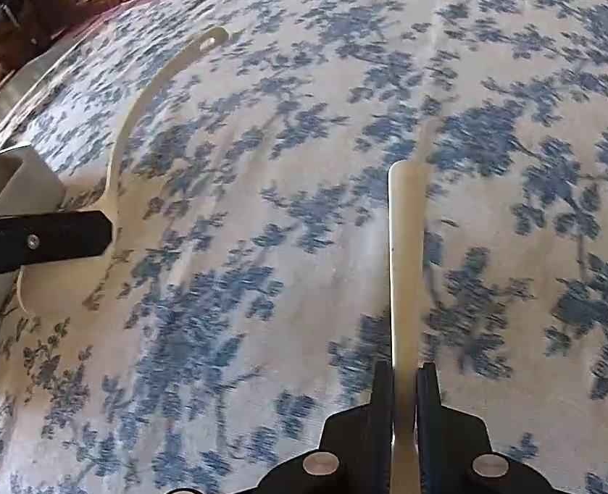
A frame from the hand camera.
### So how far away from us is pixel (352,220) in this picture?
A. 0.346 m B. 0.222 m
B

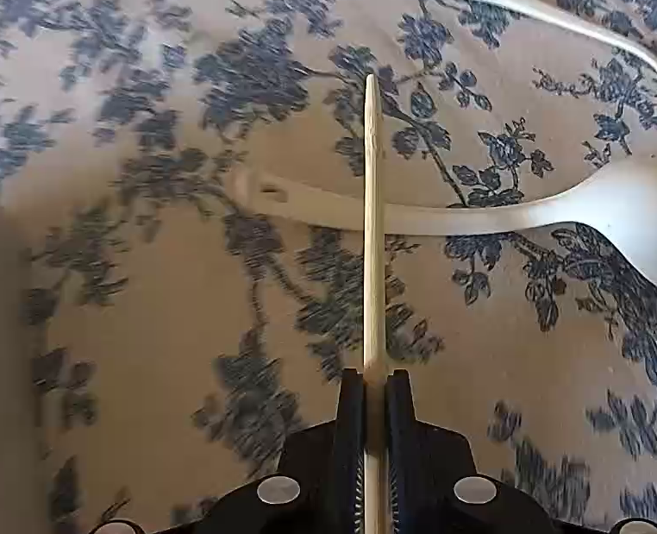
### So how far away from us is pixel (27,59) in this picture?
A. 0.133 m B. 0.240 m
B

